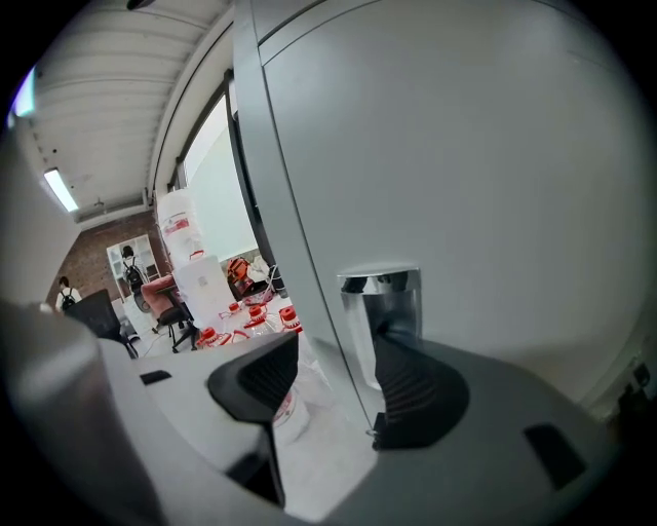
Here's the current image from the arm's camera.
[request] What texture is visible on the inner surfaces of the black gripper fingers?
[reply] The inner surfaces of the fingers are ribbed with ridges.
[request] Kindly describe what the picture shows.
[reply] A wide-angle view shows a gripper with black fingers at a metallic handle on a large grey panel, with chairs, red-topped containers, shelving and a brick wall in the room beyond.
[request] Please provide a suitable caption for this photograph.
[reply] A robotic gripper reaches for the handle of a pale grey cabinet.
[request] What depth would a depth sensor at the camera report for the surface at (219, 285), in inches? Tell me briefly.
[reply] Approximately 36.1 inches.
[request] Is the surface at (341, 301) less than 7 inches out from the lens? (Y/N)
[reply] Y
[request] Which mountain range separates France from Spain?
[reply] The Pyrenees
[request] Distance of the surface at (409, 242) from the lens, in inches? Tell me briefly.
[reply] About 2.6 inches.
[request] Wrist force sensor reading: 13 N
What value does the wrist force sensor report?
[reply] The wrist force sensor reports 13 N.
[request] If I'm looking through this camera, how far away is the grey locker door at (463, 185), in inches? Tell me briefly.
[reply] 1.7 inches, roughly.
